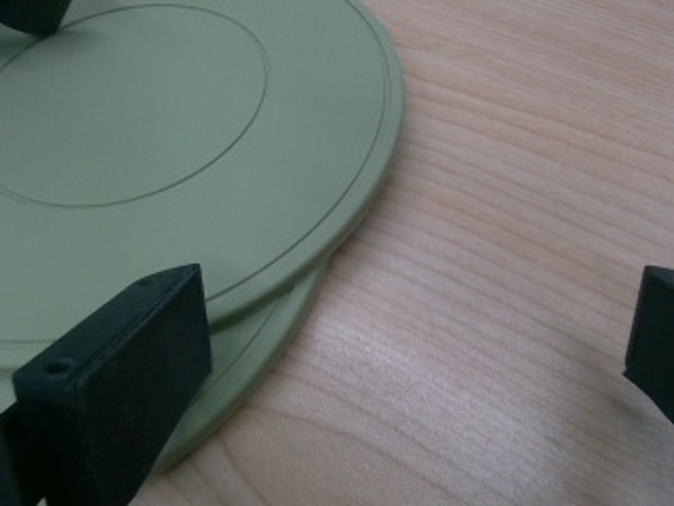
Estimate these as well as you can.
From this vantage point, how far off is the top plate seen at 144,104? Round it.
roughly 5 inches
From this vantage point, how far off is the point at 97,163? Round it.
roughly 5 inches
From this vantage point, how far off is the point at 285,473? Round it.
roughly 4 inches
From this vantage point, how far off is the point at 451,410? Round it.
roughly 4 inches
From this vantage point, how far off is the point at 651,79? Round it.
roughly 6 inches
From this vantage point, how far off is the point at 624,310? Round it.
roughly 4 inches
